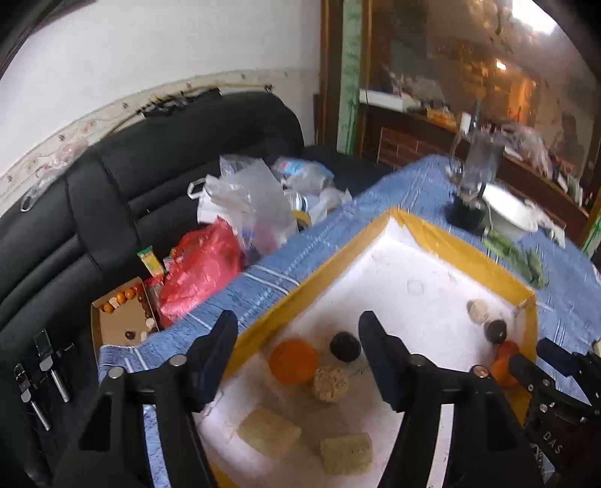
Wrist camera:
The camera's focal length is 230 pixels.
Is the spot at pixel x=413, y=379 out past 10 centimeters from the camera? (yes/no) no
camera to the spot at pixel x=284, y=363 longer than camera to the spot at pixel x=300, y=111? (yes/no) no
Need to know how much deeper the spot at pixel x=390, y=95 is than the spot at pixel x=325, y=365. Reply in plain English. The depth gap between the spot at pixel x=325, y=365 and the farther spot at pixel x=390, y=95 is 57.7 centimeters.
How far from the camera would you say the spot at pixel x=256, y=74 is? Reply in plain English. The camera is separated from the spot at pixel x=256, y=74 by 93.0 centimeters.
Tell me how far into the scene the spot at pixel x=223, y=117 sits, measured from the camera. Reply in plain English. The spot at pixel x=223, y=117 has a depth from the camera of 75.5 centimeters.
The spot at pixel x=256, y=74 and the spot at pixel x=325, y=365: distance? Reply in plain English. The spot at pixel x=256, y=74 and the spot at pixel x=325, y=365 are 129.7 centimeters apart.
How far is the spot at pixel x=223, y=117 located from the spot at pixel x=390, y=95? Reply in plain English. The straight-line distance between the spot at pixel x=223, y=117 and the spot at pixel x=390, y=95 is 69.0 centimeters.
